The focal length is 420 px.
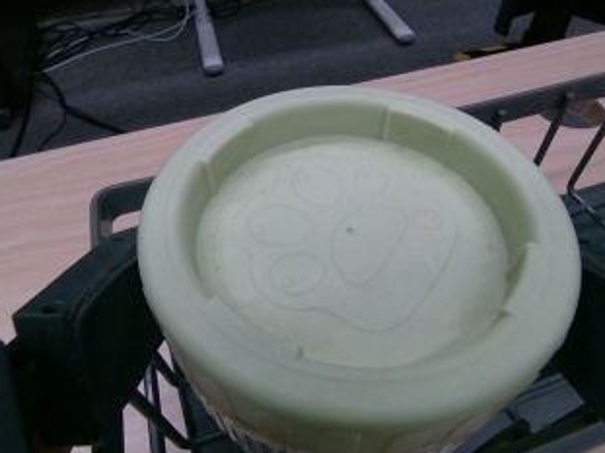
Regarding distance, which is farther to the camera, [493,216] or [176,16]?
[176,16]

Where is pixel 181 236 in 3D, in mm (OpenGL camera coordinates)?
(-20, -2, -72)

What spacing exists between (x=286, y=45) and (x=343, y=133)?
1700 mm

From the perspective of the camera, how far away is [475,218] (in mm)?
85

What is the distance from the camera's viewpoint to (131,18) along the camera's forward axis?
183.0 centimetres

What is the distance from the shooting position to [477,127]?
0.09 meters

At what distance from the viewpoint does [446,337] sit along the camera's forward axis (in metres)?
0.07

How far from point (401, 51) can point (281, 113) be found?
167.2 centimetres

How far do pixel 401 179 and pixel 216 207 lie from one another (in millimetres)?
40

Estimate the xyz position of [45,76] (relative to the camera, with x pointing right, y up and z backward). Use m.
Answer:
(-0.943, 0.550, -1.549)

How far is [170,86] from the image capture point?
4.880 feet

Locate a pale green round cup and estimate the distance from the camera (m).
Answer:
(360,275), 0.076 m

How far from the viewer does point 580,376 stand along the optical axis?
0.08 m

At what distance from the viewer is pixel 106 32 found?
177.6cm

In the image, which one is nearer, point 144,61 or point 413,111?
point 413,111

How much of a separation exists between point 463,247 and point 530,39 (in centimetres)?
158.0

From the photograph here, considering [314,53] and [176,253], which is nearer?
[176,253]

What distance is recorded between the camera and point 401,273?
0.253ft
